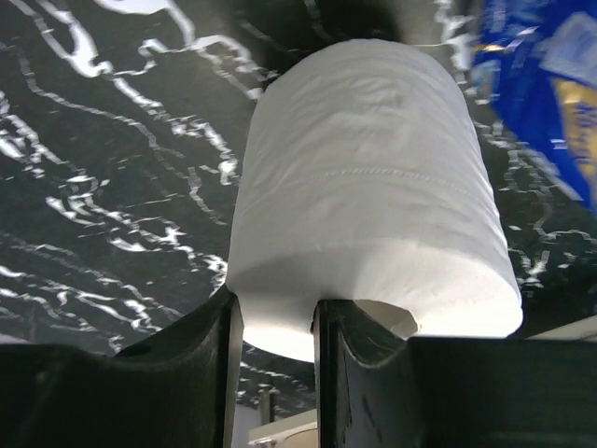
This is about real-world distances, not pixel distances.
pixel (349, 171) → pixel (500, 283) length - 0.053 meters
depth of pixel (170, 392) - 0.053 meters
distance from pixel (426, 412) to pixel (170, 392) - 0.037 meters
